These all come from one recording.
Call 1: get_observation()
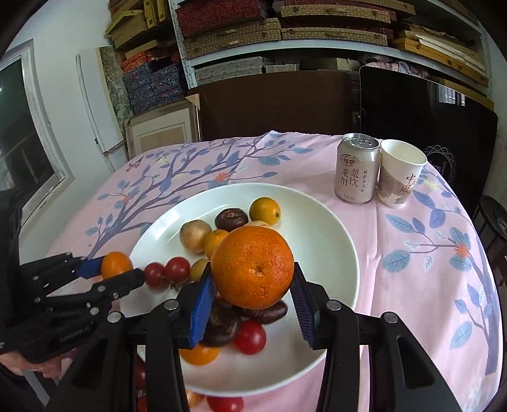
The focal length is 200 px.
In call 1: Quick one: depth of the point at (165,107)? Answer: Roughly 105.1 cm.
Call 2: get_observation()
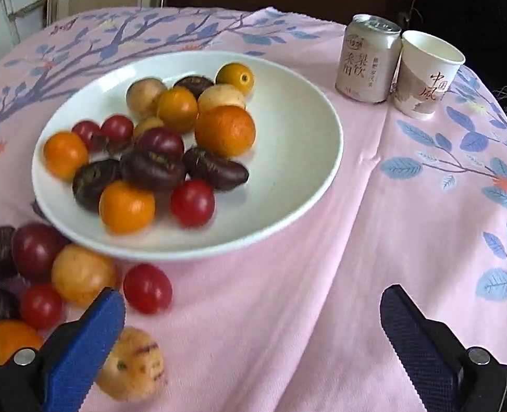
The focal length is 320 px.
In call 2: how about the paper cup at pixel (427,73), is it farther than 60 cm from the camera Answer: No.
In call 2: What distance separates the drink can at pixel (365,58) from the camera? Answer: Roughly 29.2 cm.
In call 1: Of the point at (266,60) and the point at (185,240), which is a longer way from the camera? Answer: The point at (266,60).
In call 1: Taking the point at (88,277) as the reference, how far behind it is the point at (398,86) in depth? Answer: Roughly 45.6 cm.
